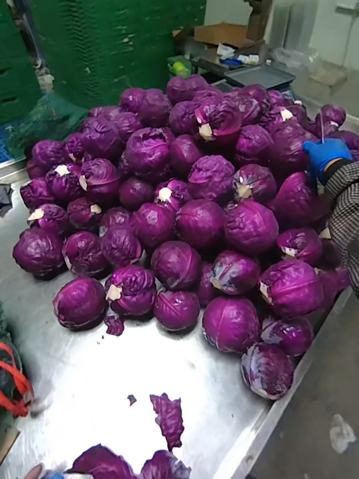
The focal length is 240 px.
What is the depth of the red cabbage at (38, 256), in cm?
66.9
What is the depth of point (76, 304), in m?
0.537
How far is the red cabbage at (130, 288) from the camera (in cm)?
58.8
